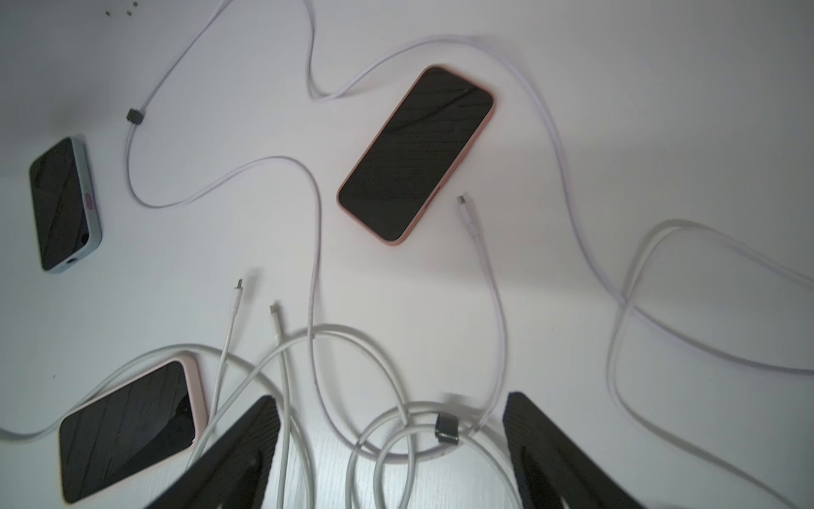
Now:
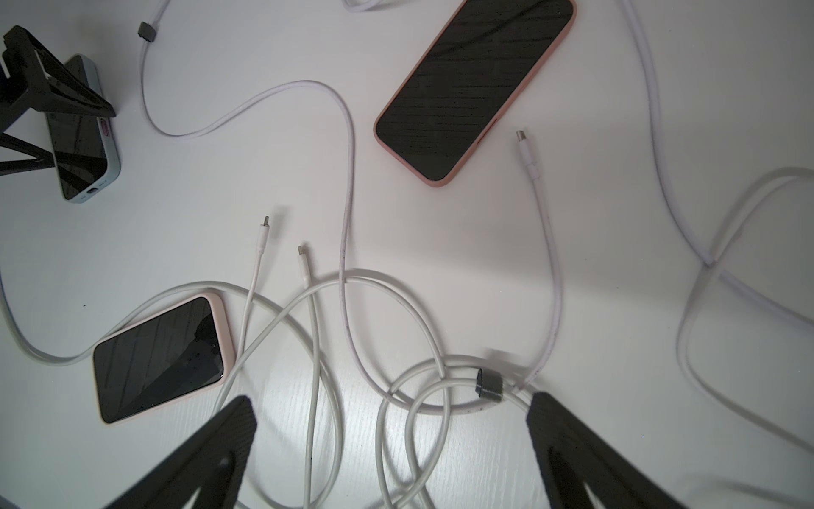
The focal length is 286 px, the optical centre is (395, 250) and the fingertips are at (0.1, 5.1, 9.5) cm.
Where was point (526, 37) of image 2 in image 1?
[459, 119]
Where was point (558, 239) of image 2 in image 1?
[499, 287]
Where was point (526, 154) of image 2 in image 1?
[466, 215]
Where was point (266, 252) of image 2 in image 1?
[239, 312]
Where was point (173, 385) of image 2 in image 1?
[142, 454]
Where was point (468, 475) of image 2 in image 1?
out of view
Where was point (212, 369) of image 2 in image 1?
[185, 433]
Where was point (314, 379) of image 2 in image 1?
[285, 437]
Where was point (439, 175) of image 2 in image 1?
[395, 235]
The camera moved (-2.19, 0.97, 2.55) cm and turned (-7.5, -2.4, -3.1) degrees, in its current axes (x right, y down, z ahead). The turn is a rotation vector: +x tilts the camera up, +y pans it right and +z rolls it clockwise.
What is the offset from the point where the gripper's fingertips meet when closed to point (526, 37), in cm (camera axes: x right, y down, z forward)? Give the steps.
In image 1: (459, 119)
Lens distortion: small
Corrected for the turn = (459, 119) rotated by (7.5, 2.4, 3.1) degrees = (486, 73)
Disparity in x = 486 - 526 = -40 px
Pixels from centre = 486 - 395 = 91 px
Depth = (focal length · move right - pixels from centre · move ahead) / disparity = (286 · (-2.19) - 91 · 2.55) / (-40) = (-626.34 - 232.05) / (-40) = -858.39 / (-40) = 21.5 cm
Right of the camera ≈ 9.9 cm
Down from the camera ≈ -15.0 cm
Offset = (right, down, depth) - fingertips = (9.9, -15.0, 21.5) - (0.1, 5.1, 9.5) = (9.8, -20.1, 12.0) cm
Is that point where the fingertips would close? no
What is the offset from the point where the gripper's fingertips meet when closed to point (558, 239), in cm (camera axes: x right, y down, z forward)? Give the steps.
In image 1: (499, 287)
Lens distortion: small
Corrected for the turn = (499, 287) rotated by (7.5, 2.4, 3.1) degrees = (511, 256)
Disparity in x = 511 - 558 = -47 px
Pixels from centre = 511 - 395 = 116 px
Depth = (focal length · move right - pixels from centre · move ahead) / disparity = (286 · (-2.19) - 116 · 2.55) / (-47) = (-626.34 - 295.8) / (-47) = -922.14 / (-47) = 19.6 cm
Right of the camera = (x - centre x) · depth / focal length = (558 - 395) · 19.6 / 286 = 11.2 cm
Down from the camera = (y - centre y) · depth / focal length = (239 - 250) · 19.6 / 286 = -0.8 cm
Offset = (right, down, depth) - fingertips = (11.2, -0.8, 19.6) - (0.1, 5.1, 9.5) = (11.1, -5.9, 10.1) cm
Is that point where the fingertips would close? no
